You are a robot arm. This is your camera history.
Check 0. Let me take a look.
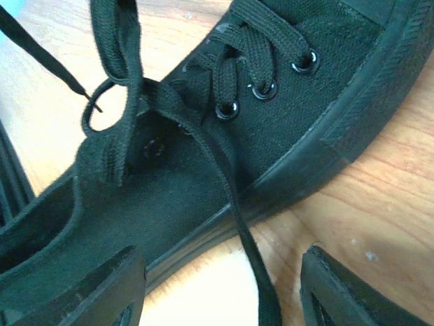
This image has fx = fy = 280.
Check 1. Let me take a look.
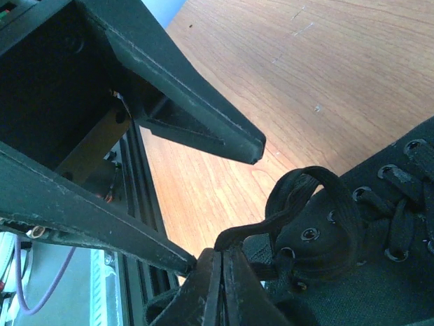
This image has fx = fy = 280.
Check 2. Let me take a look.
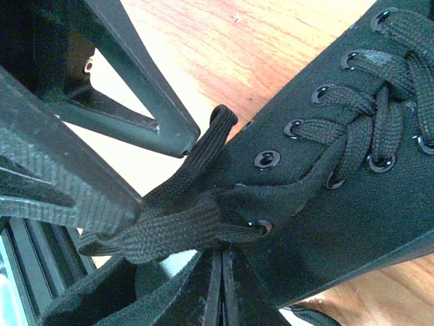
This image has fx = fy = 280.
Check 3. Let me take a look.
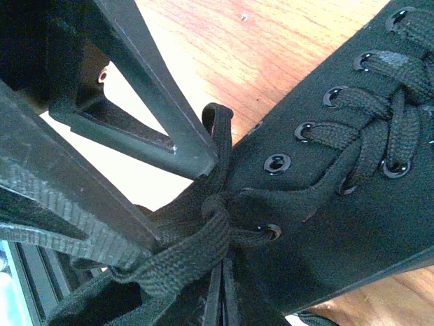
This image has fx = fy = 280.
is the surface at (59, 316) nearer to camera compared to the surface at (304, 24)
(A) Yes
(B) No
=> (A) Yes
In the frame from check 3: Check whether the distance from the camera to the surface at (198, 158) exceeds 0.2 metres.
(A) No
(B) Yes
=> (A) No
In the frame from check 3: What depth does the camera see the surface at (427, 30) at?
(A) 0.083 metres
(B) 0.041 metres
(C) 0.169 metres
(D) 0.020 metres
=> (A) 0.083 metres
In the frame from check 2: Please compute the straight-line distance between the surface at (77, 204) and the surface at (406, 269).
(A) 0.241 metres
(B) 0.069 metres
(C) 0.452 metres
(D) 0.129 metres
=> (D) 0.129 metres
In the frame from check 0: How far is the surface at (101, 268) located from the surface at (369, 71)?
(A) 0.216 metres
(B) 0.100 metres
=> (B) 0.100 metres
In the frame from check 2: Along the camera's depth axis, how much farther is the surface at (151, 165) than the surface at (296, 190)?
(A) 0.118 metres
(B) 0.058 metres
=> (A) 0.118 metres
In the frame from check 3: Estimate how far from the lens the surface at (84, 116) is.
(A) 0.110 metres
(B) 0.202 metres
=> (A) 0.110 metres
